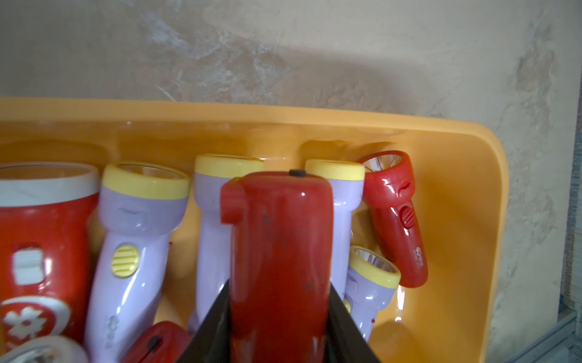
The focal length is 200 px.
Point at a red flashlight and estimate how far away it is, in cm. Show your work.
Pixel: (279, 245)
Edges: (230, 266), (330, 266)
Span in pixels = 330 - 230 = 100 px
Physical span ≈ 3.2 cm
Distance from the camera = focal length · physical span / span in pixels = 200 · 3.2 / 100 = 6.4 cm
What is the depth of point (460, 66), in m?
0.218
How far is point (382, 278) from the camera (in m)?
0.161
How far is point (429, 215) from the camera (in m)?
0.213
